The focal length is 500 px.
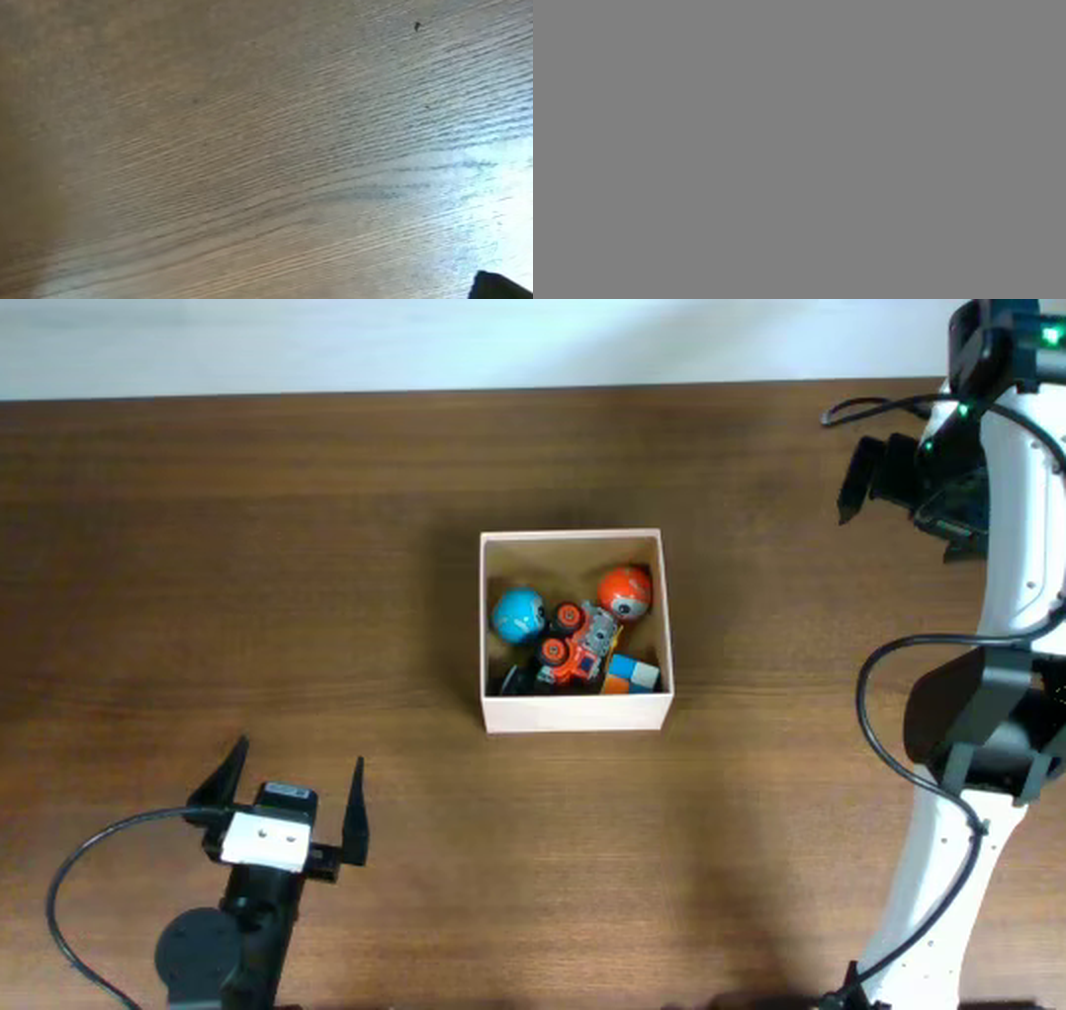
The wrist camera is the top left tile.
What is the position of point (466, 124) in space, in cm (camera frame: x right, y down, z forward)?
(9.8, -1.3, 26.2)

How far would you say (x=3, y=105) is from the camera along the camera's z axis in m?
0.245

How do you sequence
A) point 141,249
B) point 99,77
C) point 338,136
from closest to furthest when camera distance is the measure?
point 99,77
point 338,136
point 141,249

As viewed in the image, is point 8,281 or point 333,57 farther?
point 8,281

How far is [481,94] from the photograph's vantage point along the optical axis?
25.6 cm

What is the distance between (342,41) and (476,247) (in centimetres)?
14.2

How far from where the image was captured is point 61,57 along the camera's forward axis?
0.236 metres

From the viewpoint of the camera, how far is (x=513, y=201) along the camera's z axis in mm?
283

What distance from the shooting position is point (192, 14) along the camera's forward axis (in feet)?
0.759

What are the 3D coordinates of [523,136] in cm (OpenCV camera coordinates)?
(12.7, -0.7, 26.7)

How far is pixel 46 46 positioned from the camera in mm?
233

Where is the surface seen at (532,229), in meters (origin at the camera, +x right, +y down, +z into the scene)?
(0.142, 0.042, 0.291)

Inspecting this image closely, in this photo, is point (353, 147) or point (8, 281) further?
point (8, 281)

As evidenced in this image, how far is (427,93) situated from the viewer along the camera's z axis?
25.4cm

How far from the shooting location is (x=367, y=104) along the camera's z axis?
255mm

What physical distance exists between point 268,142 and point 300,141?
17mm

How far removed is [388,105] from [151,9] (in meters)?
0.125

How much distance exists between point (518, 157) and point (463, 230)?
0.049m

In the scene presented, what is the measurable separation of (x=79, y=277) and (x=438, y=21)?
0.241 meters

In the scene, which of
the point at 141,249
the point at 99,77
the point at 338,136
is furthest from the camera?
the point at 141,249

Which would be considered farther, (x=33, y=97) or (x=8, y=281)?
(x=8, y=281)

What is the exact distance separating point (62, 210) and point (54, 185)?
0.052ft

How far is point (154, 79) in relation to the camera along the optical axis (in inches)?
9.59
